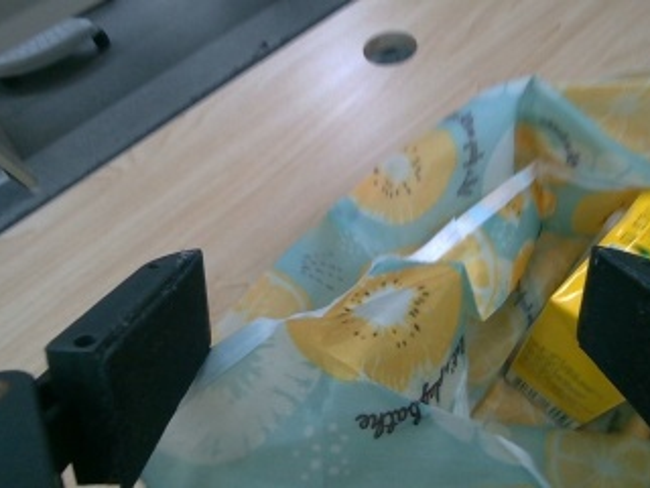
lens-to-spot at (167,222) distance ... 34.2 centimetres.
lens-to-spot at (632,460) distance ... 19.2 centimetres.
lens-to-spot at (443,51) distance ... 38.1 centimetres.
lens-to-spot at (478,27) distance ... 39.0 centimetres.
lens-to-spot at (640,438) distance ... 19.7 centimetres.
lens-to-spot at (141,55) distance ... 151.6 centimetres.
the spot at (124,383) camera range ... 6.7 centimetres.
